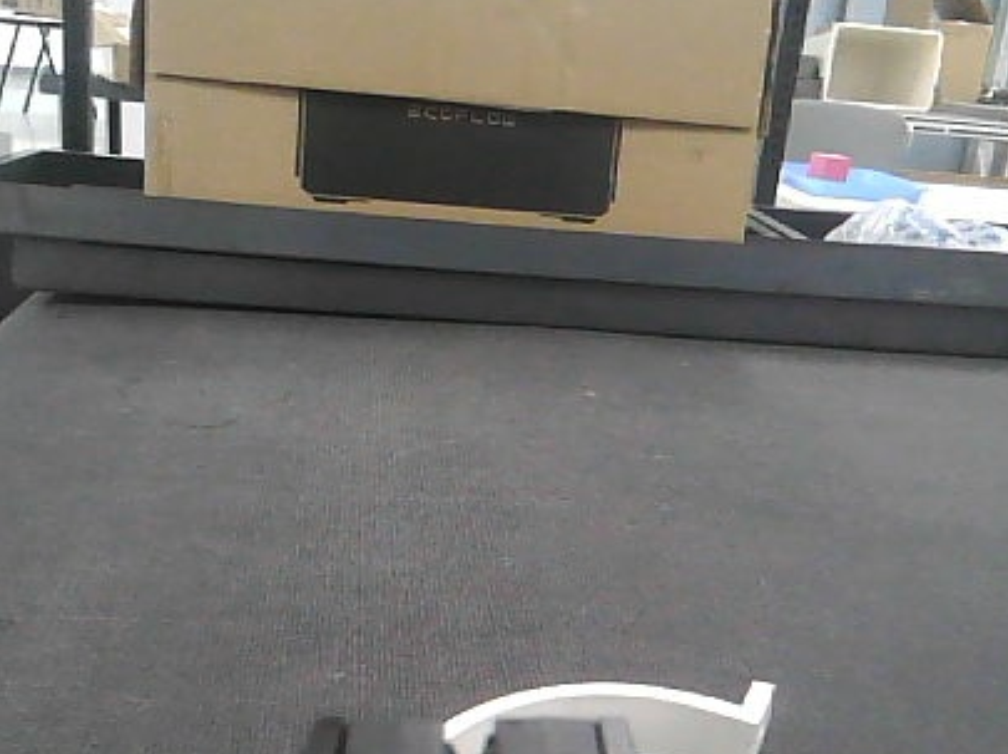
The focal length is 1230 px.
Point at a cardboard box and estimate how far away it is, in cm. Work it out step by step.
Position in the image: (528, 75)
Endpoints: (149, 43), (759, 95)
Size in pixels = sqrt((759 - 149)**2 + (95 - 43)**2) = 612 px
Physical size ~ 45.3 cm
Distance from the camera = focal length * physical size / size in pixels = 1230 * 45.3 / 612 = 91.0 cm
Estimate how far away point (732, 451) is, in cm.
71.5
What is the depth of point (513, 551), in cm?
55.7
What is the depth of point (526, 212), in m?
0.939
